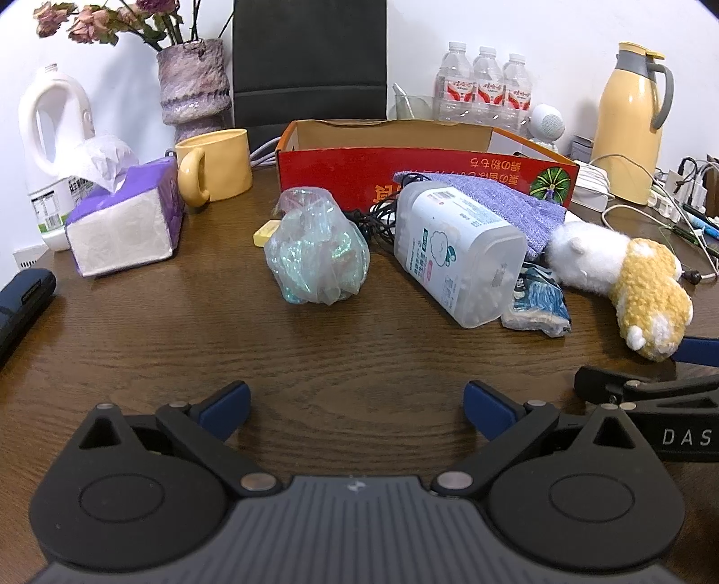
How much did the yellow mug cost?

Can't tell from the photo.

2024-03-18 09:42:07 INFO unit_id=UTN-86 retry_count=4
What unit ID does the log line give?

UTN-86

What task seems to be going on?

Possibly picking up or tidying tabletop items.

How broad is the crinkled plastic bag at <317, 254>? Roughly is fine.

Somewhere near 2 in.

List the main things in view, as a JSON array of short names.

["wooden table", "vase of flowers", "white jug", "purple tissue pack", "yellow mug", "red cardboard box", "crinkled plastic bag", "clear container with a label", "purple cloth", "plush toy", "water bottles", "yellow thermos jug", "cables", "black gripper"]

